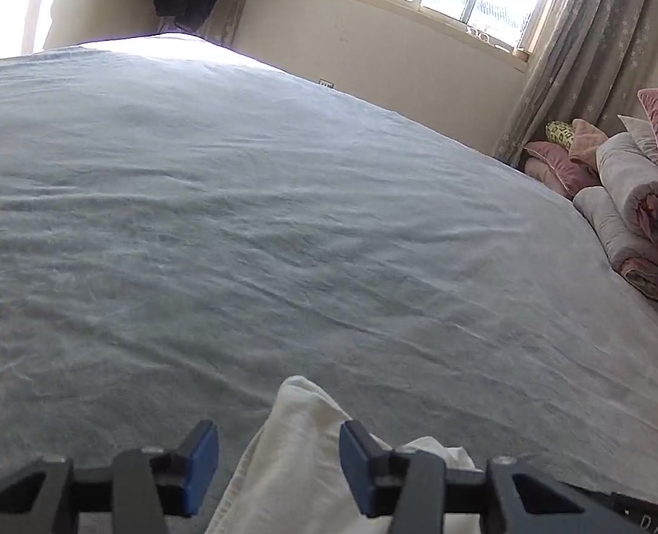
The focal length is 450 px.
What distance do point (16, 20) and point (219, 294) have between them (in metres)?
1.756

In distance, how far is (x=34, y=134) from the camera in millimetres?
463

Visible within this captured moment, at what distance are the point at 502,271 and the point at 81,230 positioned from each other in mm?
517

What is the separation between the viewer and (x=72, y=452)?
179mm

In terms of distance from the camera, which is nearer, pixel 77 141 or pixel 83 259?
pixel 83 259

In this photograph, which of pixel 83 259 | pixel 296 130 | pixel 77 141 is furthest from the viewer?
pixel 296 130

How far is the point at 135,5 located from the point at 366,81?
1.305m

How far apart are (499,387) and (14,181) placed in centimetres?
49.3

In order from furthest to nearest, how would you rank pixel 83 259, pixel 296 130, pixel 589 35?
pixel 589 35
pixel 296 130
pixel 83 259

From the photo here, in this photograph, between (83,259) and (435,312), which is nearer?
(83,259)

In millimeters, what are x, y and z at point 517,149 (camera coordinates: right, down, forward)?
(1017, -650, 2233)

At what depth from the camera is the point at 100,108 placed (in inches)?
23.67

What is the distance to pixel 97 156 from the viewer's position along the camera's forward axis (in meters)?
0.457

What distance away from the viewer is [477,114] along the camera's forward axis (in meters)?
2.348

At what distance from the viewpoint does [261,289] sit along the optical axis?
35.4cm

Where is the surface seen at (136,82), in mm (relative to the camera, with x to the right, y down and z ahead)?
(-366, -378, 787)

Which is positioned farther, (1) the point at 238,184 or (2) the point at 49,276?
(1) the point at 238,184

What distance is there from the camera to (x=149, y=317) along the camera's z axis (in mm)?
277

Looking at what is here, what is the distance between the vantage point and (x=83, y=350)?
9.16 inches

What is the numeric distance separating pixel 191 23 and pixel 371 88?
1027 mm

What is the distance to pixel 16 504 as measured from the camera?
2.53 inches

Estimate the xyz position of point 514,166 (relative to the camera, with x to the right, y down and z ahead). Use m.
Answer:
(0.996, -0.553, 2.246)

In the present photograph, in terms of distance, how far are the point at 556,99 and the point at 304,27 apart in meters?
1.419
